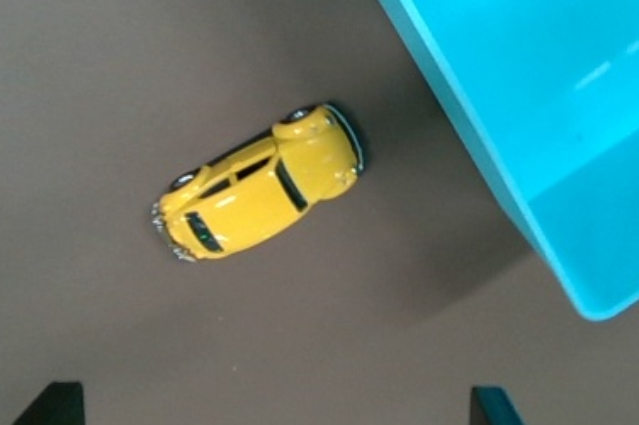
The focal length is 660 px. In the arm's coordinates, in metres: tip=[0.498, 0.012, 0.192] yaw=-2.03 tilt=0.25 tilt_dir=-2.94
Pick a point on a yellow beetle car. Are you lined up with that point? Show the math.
Yellow beetle car: at (226, 206)
Spot straight below the gripper: (245, 176)
Gap right in the picture ≈ -0.009 m
Gap up in the picture ≈ -0.015 m
Picture right, in the arm's axes = (cos(yaw), sin(yaw)) = (cos(-2.03), sin(-2.03)) = (-0.443, -0.896)
Picture up, in the arm's axes = (-sin(yaw), cos(yaw)) = (0.896, -0.443)
Move = gap right × picture right + gap up × picture up = -0.009 × (-0.443, -0.896) + (-0.015) × (0.896, -0.443) = (-0.009, 0.015) m
Target = tip + move = (0.498, 0.012) + (-0.009, 0.015) = (0.489, 0.027) m
Distance to move = √((-0.009)² + 0.015²) = 0.017 m
Lined up (within 0.02 m)? 0.017 < 0.02, so yes
